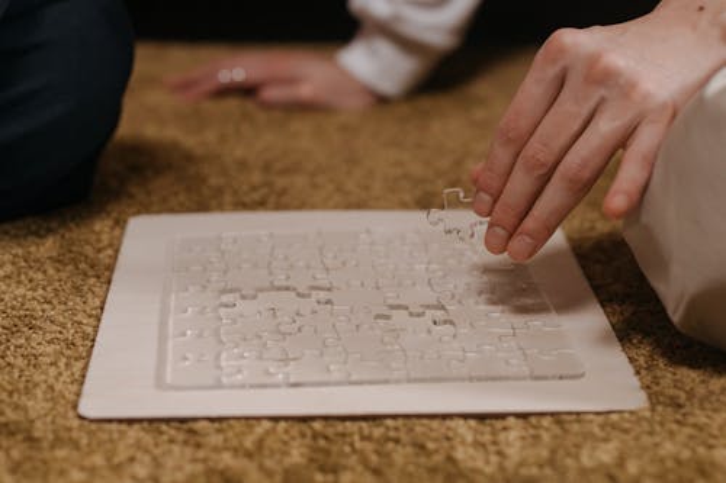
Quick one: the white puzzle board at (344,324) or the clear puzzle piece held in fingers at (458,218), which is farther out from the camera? The clear puzzle piece held in fingers
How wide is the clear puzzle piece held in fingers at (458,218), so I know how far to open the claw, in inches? About 1.1 inches
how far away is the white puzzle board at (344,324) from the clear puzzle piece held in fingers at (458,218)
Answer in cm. About 12.4 centimeters
